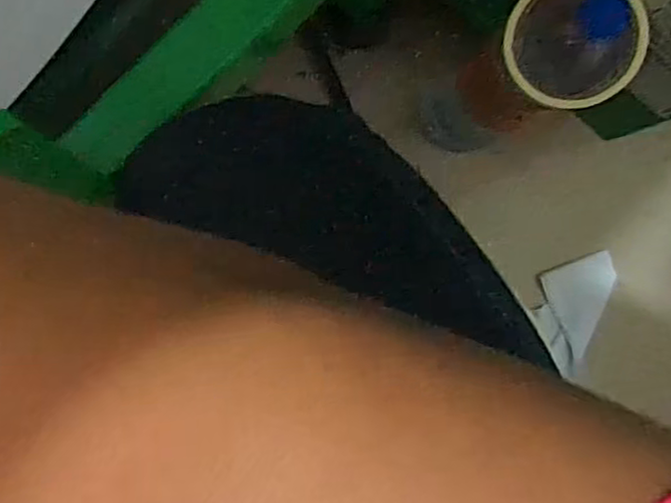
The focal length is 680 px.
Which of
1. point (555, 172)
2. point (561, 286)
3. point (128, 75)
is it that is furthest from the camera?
point (555, 172)

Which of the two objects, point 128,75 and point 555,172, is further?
point 555,172

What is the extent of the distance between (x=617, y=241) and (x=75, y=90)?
77.3 cm

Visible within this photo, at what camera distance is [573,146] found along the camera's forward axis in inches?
39.08

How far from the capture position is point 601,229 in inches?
37.92

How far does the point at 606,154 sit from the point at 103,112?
747 mm

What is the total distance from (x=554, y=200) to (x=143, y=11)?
31.02 inches

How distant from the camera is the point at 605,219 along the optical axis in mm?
955

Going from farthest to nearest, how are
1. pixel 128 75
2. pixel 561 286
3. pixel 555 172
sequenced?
pixel 555 172
pixel 561 286
pixel 128 75

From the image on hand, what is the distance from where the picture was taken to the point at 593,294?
74.8 cm

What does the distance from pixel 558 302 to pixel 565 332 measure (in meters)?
0.033

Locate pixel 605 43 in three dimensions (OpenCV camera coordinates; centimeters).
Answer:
(18.0, -14.1, 47.3)

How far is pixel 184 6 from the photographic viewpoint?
378mm

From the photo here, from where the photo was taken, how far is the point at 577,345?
0.768 m

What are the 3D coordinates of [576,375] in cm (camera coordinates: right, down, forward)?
(26.2, 13.5, 79.0)

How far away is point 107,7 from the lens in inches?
14.95

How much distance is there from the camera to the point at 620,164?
0.914m

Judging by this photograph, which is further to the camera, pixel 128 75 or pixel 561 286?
pixel 561 286

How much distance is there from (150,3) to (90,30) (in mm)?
41

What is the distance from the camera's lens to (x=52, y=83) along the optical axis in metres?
0.389

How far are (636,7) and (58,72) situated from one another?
14.49 inches

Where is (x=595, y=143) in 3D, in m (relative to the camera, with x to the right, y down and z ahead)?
(0.349, -0.148, 0.960)
